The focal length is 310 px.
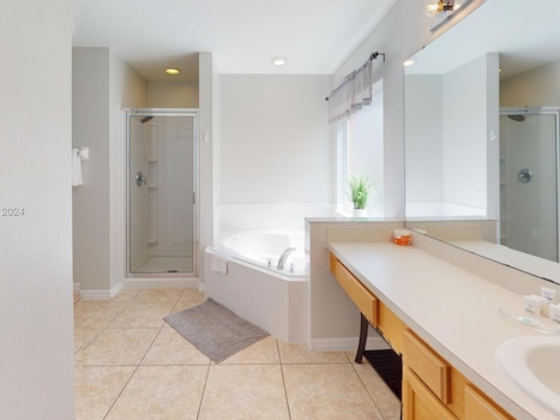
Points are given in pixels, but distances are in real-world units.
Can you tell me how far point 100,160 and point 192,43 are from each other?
1.43 meters

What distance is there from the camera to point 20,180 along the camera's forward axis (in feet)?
1.96

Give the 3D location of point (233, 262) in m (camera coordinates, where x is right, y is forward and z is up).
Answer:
(-0.42, 2.68, -0.45)

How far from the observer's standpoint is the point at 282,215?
3.81 m

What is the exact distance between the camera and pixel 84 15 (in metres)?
2.33

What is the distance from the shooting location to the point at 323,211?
12.7 feet

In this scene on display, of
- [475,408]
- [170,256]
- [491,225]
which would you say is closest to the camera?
[475,408]

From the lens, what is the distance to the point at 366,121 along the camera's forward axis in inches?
124

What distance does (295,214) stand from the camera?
3.83 m

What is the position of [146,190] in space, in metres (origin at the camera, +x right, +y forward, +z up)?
(-1.56, 3.49, 0.23)

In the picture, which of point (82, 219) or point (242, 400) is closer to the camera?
point (242, 400)

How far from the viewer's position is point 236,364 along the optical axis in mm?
1977

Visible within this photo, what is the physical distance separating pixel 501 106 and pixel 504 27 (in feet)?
1.05

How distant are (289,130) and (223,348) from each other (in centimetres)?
260

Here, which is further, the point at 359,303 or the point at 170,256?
the point at 170,256

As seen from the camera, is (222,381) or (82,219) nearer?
(222,381)

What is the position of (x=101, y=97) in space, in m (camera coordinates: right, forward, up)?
(-1.75, 2.89, 1.09)

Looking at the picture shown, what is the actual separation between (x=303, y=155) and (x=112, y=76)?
224 cm

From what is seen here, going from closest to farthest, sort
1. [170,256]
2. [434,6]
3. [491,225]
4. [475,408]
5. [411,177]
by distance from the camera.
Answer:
[475,408] < [491,225] < [434,6] < [411,177] < [170,256]

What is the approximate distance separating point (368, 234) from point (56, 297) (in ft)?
5.95

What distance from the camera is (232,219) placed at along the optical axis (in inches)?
147

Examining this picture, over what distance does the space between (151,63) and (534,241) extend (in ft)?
11.7

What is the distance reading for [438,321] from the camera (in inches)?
38.8
